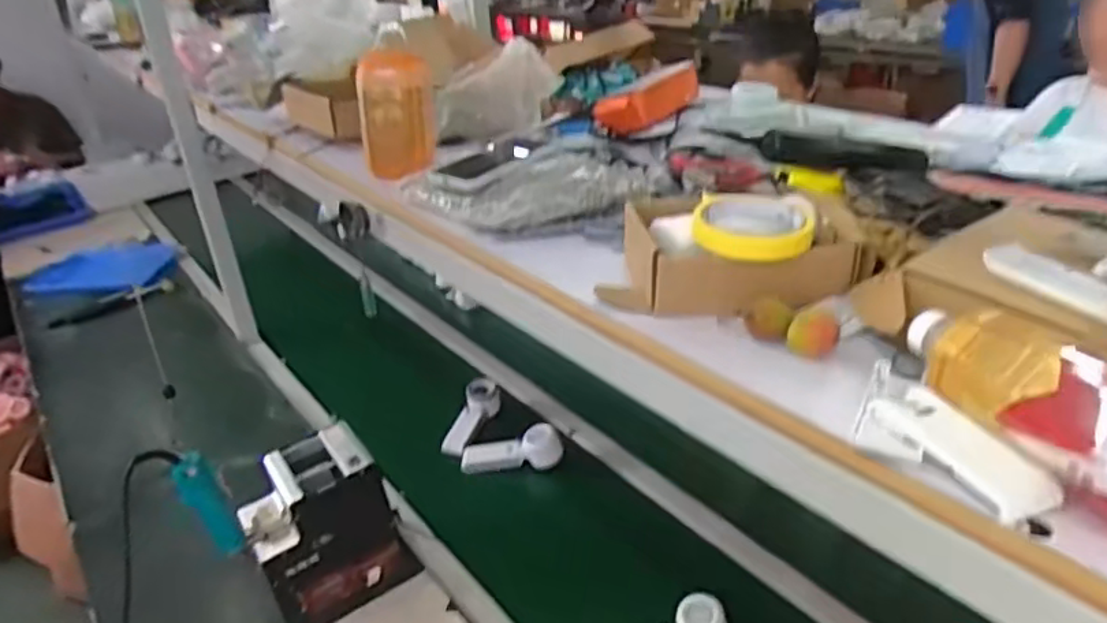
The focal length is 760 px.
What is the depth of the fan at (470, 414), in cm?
142.4
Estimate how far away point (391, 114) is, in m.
0.917
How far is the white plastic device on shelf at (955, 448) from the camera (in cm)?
43.2
